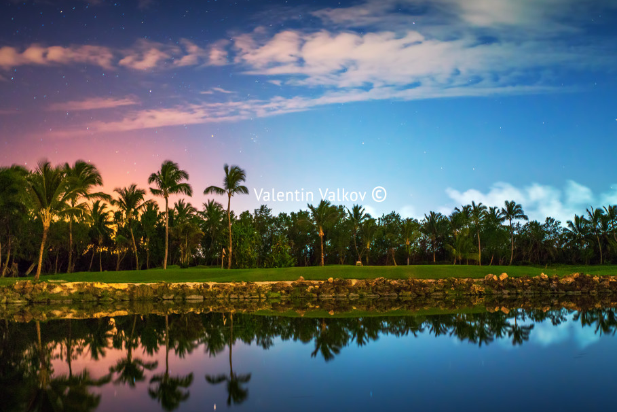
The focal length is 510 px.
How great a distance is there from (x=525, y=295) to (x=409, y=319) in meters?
11.0

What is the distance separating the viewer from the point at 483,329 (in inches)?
462

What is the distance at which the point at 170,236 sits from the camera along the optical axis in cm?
5997

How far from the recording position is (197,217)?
215 ft

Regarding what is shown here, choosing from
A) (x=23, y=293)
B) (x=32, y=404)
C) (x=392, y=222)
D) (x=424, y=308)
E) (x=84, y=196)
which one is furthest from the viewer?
(x=392, y=222)

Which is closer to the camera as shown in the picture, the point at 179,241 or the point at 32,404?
the point at 32,404

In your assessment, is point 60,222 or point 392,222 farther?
point 392,222

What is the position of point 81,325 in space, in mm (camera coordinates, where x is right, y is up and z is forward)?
(-6123, -3210, 14053)

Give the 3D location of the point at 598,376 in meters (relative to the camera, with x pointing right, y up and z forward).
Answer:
(4.08, -2.39, 7.18)

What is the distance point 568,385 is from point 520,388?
0.69 m

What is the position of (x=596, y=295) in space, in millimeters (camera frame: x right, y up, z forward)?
(12661, -3923, 22337)

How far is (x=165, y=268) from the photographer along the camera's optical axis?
4163 centimetres

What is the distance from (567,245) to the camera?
77.5m

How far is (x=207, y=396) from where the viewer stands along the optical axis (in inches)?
258

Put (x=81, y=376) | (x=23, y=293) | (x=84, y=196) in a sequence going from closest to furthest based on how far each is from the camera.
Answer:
(x=81, y=376)
(x=23, y=293)
(x=84, y=196)

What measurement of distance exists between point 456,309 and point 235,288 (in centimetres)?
1025

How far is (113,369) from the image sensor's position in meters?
8.32

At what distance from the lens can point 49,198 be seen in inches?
1106

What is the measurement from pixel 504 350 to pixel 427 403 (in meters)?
3.79

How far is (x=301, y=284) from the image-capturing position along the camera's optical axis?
916 inches

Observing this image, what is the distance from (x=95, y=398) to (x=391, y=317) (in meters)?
9.44

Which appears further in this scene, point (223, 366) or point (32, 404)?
point (223, 366)

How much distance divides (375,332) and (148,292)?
14.2 metres
